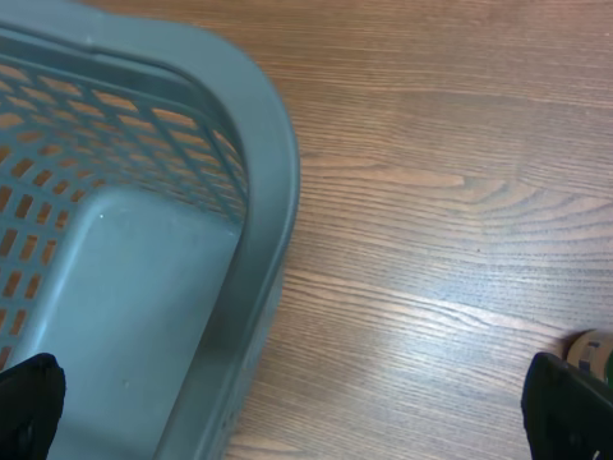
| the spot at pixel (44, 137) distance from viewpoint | 32.1 cm |
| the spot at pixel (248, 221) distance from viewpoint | 13.8 cm |
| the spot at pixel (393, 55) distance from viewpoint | 45.1 cm |
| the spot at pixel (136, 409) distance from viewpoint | 39.5 cm |
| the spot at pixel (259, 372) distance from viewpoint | 40.2 cm |
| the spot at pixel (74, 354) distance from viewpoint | 41.2 cm |
